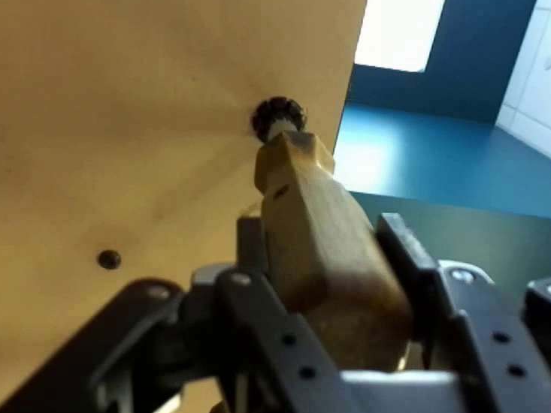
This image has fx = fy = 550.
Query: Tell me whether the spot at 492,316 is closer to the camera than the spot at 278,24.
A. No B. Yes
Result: B
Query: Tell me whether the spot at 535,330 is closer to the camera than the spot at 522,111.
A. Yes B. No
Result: A
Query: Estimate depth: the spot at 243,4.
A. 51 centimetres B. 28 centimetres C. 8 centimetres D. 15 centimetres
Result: B
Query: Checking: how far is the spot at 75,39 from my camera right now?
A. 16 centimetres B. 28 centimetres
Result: B
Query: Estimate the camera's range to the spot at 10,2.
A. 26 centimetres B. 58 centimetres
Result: A
